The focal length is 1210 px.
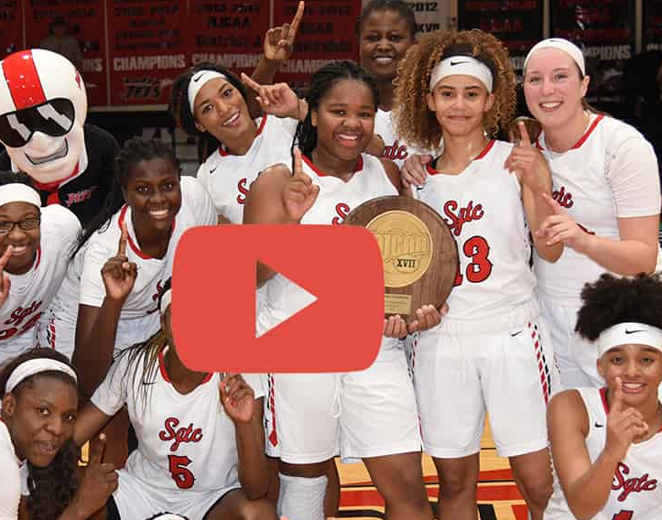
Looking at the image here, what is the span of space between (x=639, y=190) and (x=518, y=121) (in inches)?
19.3

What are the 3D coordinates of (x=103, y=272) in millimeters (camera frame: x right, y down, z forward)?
(-792, 43, 4181)

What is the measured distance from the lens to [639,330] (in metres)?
3.71

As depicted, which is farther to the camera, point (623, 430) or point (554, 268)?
point (554, 268)

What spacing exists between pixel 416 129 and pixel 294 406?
109cm

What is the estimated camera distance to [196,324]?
438cm

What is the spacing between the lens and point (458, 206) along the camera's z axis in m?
4.17

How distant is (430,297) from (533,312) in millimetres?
397

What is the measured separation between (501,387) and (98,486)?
4.53 feet

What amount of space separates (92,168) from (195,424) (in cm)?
116

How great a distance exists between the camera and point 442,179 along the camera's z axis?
4219mm

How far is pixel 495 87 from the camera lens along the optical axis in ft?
14.1

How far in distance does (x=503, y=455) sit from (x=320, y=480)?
660 mm

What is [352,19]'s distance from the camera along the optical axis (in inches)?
629

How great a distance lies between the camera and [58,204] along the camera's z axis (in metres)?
4.73

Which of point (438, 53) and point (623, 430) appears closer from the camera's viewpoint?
point (623, 430)

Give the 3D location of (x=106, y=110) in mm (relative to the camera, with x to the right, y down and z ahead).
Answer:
(-3000, -2002, 16128)

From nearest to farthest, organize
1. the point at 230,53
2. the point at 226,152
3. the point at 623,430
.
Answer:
the point at 623,430
the point at 226,152
the point at 230,53

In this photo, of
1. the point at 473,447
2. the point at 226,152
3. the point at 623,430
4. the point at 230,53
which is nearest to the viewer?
the point at 623,430

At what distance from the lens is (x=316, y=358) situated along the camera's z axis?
4176mm

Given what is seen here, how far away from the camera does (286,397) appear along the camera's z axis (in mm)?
4133

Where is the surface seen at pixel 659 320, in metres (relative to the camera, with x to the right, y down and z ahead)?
(1.01, 0.19, 3.76)
